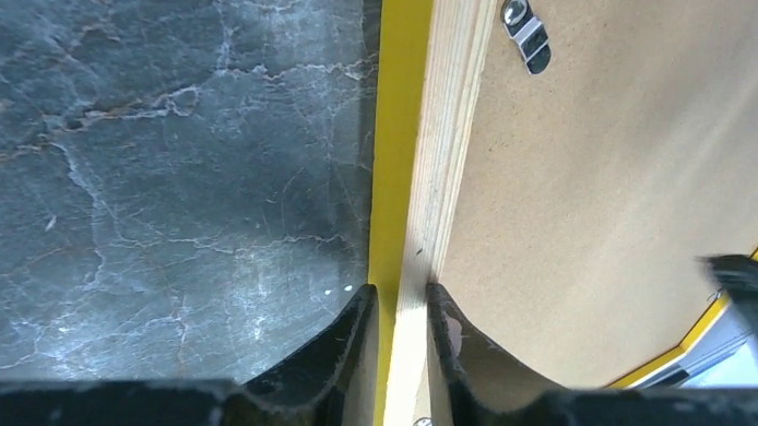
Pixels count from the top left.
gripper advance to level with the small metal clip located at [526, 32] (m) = 0.036
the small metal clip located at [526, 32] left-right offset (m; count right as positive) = +0.033
